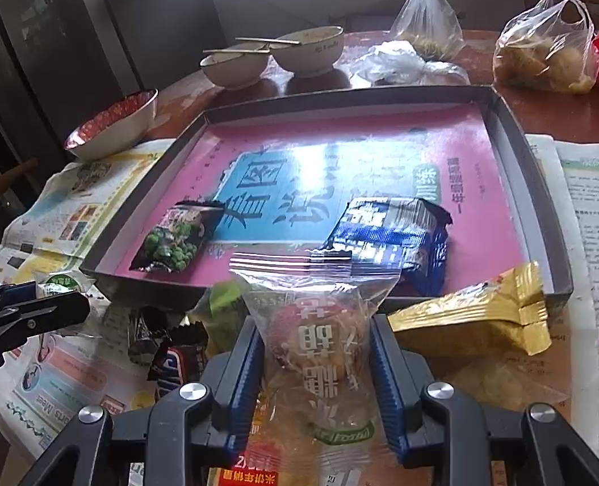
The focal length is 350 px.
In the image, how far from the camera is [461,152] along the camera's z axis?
0.244m

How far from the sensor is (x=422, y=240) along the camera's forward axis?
0.167 meters

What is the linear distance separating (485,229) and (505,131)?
10.5cm

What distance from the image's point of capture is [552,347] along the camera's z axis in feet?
0.458

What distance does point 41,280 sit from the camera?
0.188 meters

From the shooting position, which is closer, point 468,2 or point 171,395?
point 171,395

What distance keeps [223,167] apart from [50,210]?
28.7 cm

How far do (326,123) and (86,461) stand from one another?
0.325m

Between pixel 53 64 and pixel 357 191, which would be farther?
pixel 53 64

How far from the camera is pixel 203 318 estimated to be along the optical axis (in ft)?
0.552

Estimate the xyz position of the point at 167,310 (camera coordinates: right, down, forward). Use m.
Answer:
(-0.086, 0.044, 0.214)

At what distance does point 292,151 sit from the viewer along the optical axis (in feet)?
0.998

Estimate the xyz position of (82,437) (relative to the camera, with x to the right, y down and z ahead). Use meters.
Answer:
(-0.049, 0.043, 0.057)

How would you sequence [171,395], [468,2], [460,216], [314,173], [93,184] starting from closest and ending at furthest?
1. [171,395]
2. [460,216]
3. [314,173]
4. [93,184]
5. [468,2]

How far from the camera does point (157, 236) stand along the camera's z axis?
9.12 inches

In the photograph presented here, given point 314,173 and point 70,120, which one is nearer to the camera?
point 314,173

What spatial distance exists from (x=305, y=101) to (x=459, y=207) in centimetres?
19.3

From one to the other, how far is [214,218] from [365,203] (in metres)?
0.113

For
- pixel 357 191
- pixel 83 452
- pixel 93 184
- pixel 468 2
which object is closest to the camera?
pixel 83 452

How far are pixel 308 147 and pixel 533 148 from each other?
20.1 centimetres

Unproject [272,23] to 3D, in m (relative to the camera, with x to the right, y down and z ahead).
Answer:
(-0.116, -0.861, 1.175)

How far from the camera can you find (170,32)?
3.090 feet

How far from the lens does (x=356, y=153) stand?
27.6cm
